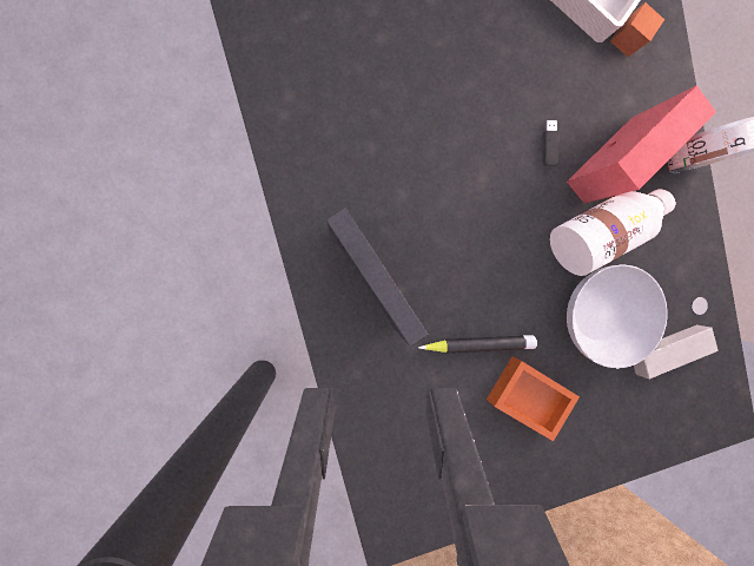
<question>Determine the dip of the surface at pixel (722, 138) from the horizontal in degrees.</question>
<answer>44</answer>
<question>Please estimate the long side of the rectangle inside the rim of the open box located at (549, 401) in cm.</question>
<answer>7.2</answer>
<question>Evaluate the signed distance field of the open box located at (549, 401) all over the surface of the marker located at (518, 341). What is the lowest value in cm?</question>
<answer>1.0</answer>
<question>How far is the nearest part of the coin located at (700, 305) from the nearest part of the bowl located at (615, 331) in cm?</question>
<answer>7.4</answer>
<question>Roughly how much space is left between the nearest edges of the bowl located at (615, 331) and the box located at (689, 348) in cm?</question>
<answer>0.8</answer>
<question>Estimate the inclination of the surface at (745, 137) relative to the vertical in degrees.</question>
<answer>68</answer>
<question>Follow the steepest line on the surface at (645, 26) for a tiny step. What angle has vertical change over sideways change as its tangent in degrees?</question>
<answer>1</answer>
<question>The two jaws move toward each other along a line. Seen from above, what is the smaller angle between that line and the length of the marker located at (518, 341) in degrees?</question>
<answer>1</answer>
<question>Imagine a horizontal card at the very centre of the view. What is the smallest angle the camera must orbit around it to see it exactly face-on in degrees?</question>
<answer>7</answer>
